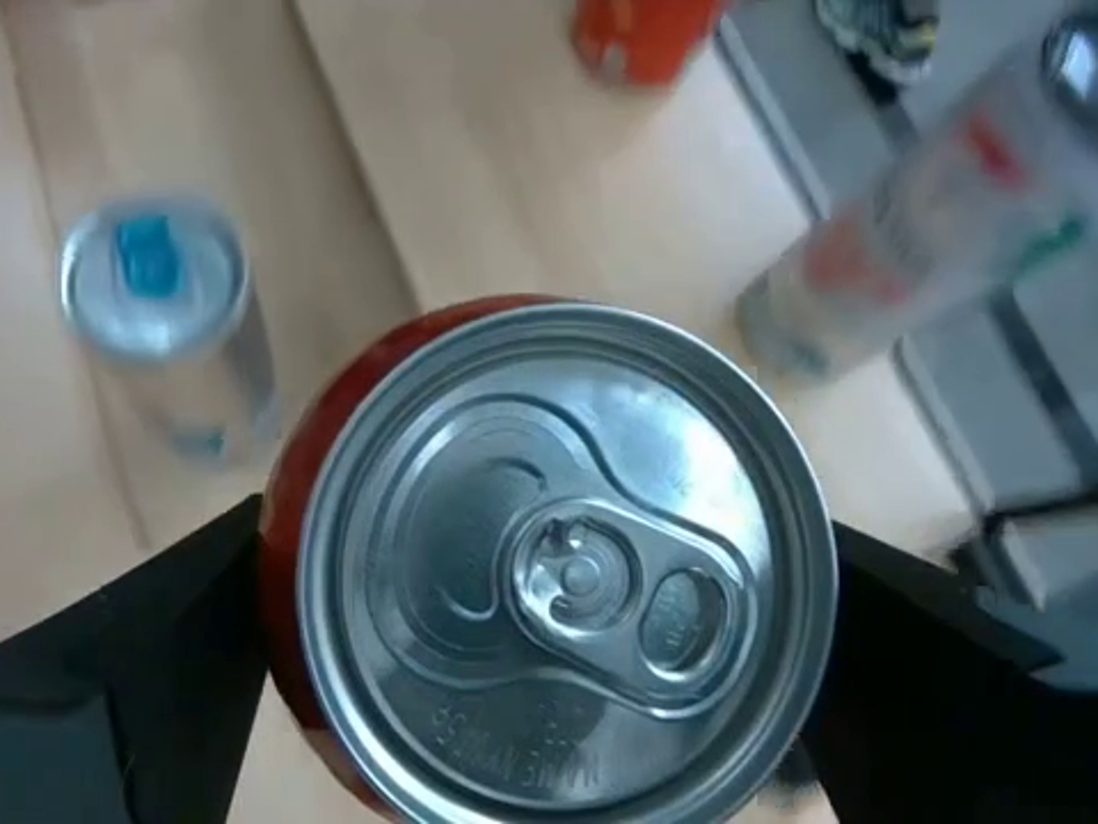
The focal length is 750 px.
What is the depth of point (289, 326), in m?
0.34
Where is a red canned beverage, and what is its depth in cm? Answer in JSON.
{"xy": [547, 550], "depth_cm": 7.4}
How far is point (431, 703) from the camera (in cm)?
7.1
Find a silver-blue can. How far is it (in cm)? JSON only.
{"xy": [161, 310], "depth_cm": 20.2}
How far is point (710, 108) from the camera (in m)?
0.36
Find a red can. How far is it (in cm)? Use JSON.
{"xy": [639, 37], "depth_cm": 32.3}
